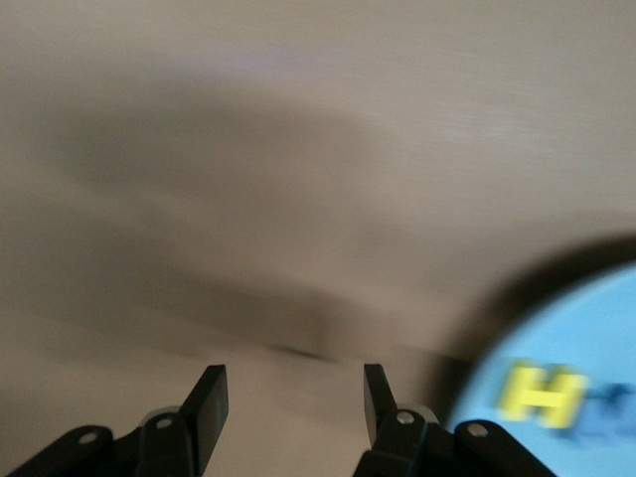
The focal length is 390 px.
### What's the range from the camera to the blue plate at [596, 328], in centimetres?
17.5

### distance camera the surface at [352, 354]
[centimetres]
18.7

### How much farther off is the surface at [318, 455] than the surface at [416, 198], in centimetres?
4.0

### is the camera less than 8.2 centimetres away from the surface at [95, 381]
no

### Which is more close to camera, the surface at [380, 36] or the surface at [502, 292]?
surface at [380, 36]

